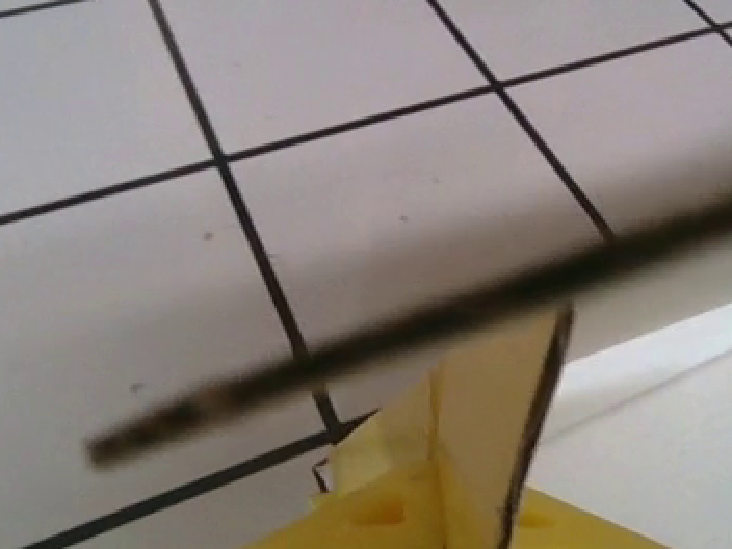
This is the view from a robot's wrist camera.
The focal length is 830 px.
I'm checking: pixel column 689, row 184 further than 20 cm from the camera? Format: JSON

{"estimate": true}

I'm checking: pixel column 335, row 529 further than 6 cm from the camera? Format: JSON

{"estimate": true}

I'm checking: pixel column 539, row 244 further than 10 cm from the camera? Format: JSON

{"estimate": true}

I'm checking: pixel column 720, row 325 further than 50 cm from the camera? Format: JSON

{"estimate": false}

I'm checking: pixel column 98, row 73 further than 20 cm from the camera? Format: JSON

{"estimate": true}

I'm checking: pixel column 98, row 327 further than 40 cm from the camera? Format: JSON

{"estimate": false}

